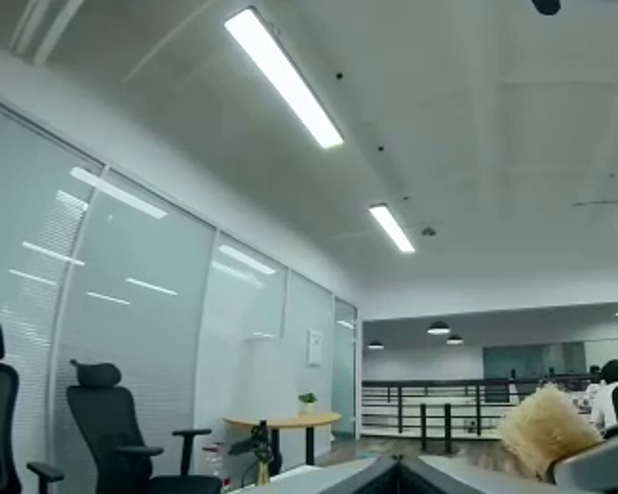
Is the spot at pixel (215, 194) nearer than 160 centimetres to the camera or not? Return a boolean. False
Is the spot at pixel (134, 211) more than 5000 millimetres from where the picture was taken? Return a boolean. False
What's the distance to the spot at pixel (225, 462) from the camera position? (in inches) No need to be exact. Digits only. 81
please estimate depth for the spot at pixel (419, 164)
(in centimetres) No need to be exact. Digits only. 367
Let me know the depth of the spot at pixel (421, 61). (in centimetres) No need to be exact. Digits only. 250
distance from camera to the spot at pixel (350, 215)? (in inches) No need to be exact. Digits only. 186
